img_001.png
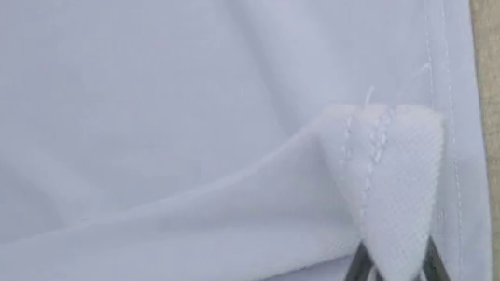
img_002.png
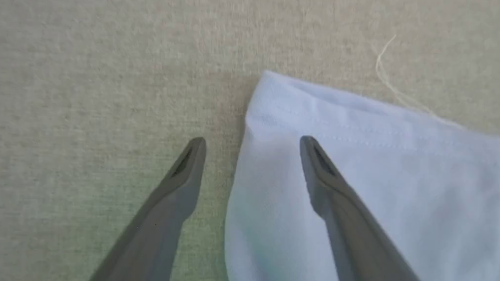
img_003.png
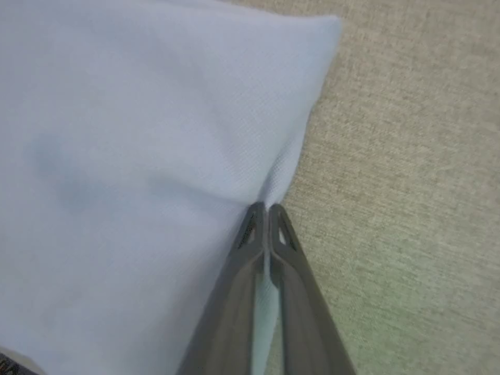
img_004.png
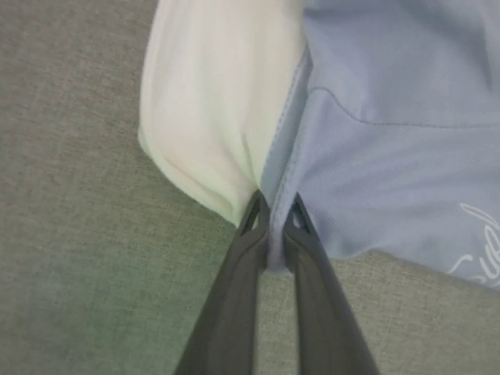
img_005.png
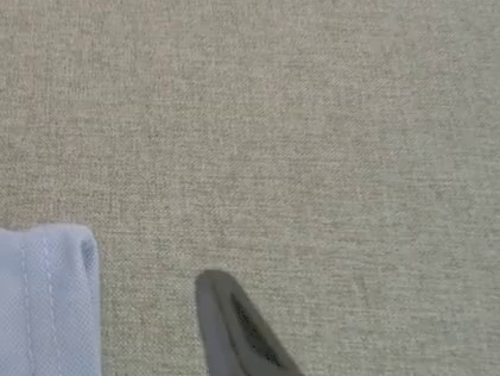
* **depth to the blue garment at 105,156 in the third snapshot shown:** 10 cm.
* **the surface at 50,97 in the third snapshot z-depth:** 10 cm.
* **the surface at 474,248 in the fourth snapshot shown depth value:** 13 cm.
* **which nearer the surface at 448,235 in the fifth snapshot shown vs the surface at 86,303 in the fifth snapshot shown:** The surface at 86,303 in the fifth snapshot shown.
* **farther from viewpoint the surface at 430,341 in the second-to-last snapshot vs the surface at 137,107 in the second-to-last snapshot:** The surface at 430,341 in the second-to-last snapshot.
